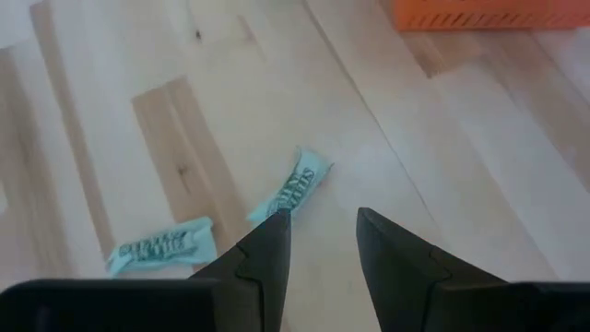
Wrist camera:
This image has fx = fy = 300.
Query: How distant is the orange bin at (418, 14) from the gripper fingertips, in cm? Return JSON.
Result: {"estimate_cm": 14.4}
